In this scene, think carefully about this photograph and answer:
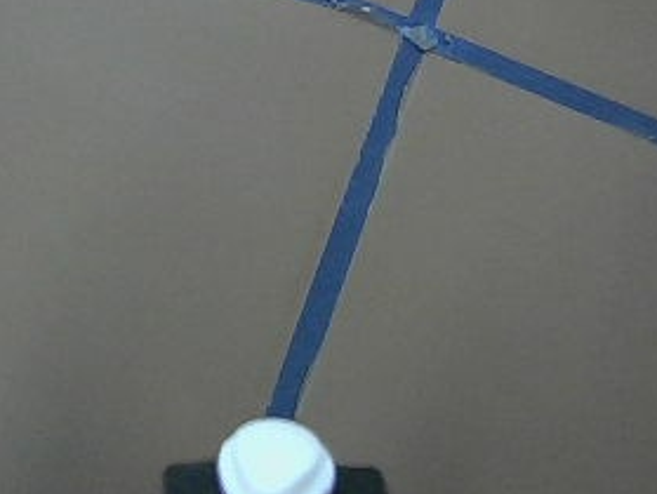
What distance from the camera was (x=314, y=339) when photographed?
0.365m

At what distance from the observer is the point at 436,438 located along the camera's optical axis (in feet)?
1.203

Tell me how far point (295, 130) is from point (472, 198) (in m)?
0.066

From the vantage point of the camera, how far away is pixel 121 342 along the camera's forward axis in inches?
13.72

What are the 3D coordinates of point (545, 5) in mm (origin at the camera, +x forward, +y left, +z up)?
(418, -81, 91)

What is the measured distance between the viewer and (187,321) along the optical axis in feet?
1.167

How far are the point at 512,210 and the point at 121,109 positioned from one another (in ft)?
0.462

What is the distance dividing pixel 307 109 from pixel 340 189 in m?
0.031

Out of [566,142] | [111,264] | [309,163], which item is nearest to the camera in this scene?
[111,264]

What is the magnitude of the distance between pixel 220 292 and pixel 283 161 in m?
0.052

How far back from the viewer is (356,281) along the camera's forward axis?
1.225 feet

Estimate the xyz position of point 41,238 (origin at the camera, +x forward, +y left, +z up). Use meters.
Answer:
(0.350, 0.094, 0.002)

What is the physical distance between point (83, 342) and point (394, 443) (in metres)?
0.105

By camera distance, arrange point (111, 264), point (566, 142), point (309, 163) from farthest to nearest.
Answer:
1. point (566, 142)
2. point (309, 163)
3. point (111, 264)

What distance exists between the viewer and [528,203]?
396 millimetres

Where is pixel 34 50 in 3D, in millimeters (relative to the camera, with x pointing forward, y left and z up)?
(365, 101, 68)

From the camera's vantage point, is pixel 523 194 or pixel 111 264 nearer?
pixel 111 264

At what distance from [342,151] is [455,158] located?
41 millimetres

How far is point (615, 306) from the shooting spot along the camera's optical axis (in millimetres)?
394

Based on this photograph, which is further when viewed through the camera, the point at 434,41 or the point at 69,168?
the point at 434,41

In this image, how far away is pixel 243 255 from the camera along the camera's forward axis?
0.366 meters

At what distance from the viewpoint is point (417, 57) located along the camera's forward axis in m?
0.400
